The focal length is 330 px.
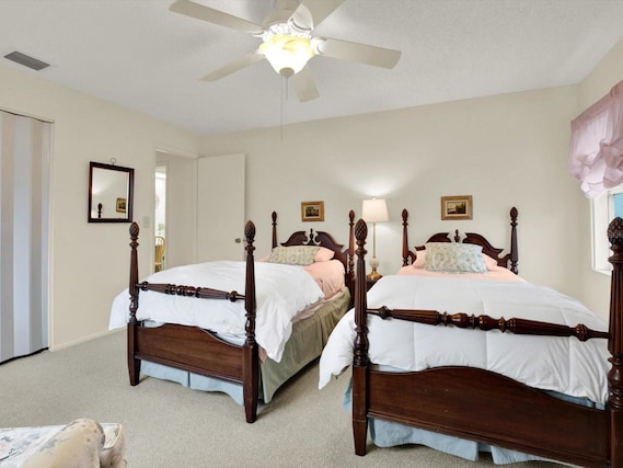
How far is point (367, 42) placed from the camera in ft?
8.11

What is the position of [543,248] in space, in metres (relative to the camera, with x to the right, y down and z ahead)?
(2.32, 0.14, 3.38)

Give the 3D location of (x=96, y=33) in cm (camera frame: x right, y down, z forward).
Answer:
(-156, -145, 229)

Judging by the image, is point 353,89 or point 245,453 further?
point 353,89

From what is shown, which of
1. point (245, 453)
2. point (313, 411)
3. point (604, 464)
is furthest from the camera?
point (313, 411)

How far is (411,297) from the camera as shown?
1742 millimetres

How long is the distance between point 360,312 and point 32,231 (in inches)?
125

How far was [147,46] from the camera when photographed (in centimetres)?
247

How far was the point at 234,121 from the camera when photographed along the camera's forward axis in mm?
4234

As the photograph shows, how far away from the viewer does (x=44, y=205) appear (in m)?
3.03

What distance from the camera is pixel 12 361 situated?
9.16 ft

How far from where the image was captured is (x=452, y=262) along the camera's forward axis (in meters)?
3.12

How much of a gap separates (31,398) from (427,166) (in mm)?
4103

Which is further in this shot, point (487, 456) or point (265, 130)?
point (265, 130)

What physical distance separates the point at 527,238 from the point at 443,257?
975 millimetres

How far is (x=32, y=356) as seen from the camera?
9.52 feet

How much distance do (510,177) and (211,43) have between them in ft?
10.2

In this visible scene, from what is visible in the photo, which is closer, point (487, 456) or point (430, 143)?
point (487, 456)

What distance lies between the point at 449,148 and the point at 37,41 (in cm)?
385

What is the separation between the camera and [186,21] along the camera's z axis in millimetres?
2183

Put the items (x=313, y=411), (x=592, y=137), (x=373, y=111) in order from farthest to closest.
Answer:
(x=373, y=111)
(x=592, y=137)
(x=313, y=411)

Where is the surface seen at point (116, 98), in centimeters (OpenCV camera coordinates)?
(-212, -148, 344)

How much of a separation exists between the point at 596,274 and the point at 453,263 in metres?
1.20
